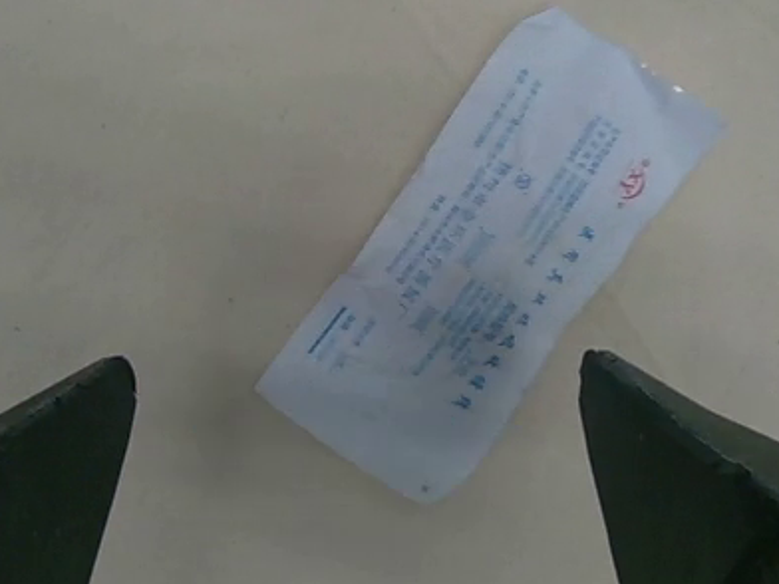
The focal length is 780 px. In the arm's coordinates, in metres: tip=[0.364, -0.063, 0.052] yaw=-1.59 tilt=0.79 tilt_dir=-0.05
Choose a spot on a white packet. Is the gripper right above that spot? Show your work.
White packet: pixel (567, 146)
Spot straight below the gripper: (359, 335)
Error right in the image ≈ 0.049 m
Error up in the image ≈ 0.045 m
Image right, in the arm's axes = (cos(yaw), sin(yaw)) = (cos(-1.59), sin(-1.59)) = (-0.019, -1.000)
Image up, in the arm's axes = (-sin(yaw), cos(yaw)) = (1.000, -0.019)
Move = error right × image right + error up × image up = 0.049 × (-0.019, -1.000) + 0.045 × (1.000, -0.019) = (0.044, -0.050) m
New position = tip + move = (0.364, -0.063) + (0.044, -0.050) = (0.408, -0.113) m
Length of the move = √(0.044² + (-0.050)²) = 0.067 m
Lined up (within 0.02 m)? 0.067 ≥ 0.02, so no
